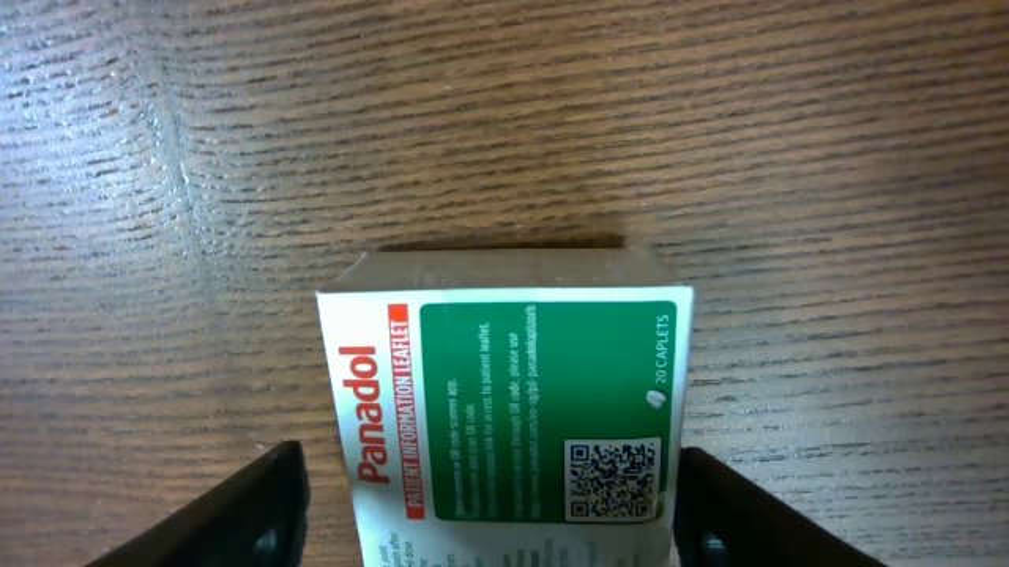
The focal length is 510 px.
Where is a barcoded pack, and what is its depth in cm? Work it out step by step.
Location: (506, 352)
Endpoints: (336, 407), (681, 407)
Size in the image = 681 - 336 = 345 px
True size ≈ 4.9 cm
Distance from the camera = focal length × true size / size in the image = 510 × 4.9 / 345 = 7.2 cm
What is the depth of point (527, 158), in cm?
8.9
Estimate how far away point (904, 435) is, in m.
0.103
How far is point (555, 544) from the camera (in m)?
0.078
